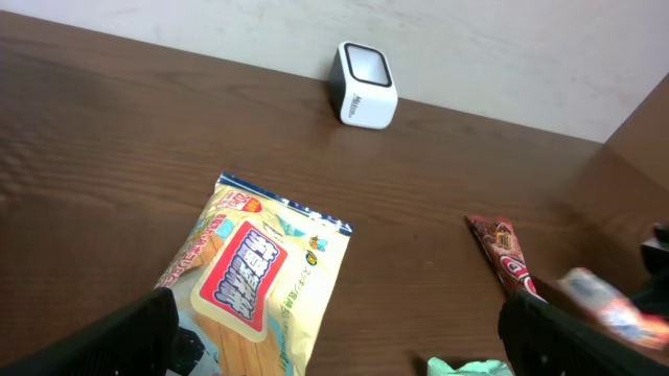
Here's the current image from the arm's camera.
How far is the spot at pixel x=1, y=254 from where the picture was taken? That's 8.8 in.
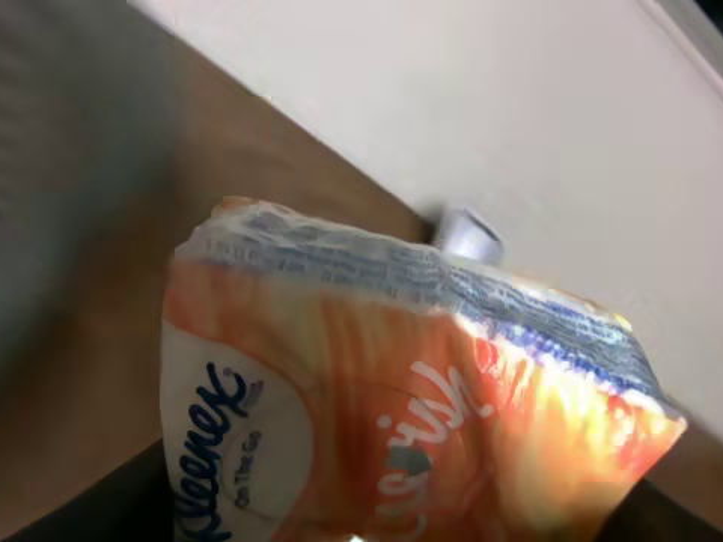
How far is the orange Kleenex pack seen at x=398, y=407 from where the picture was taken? That's 2.4 in.
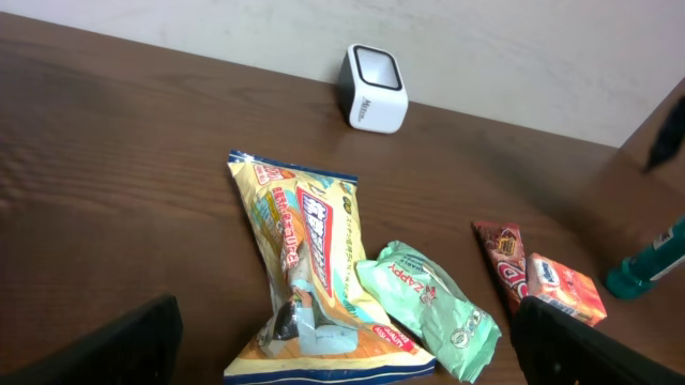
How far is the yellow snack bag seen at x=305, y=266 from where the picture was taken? That's 8.4 in.
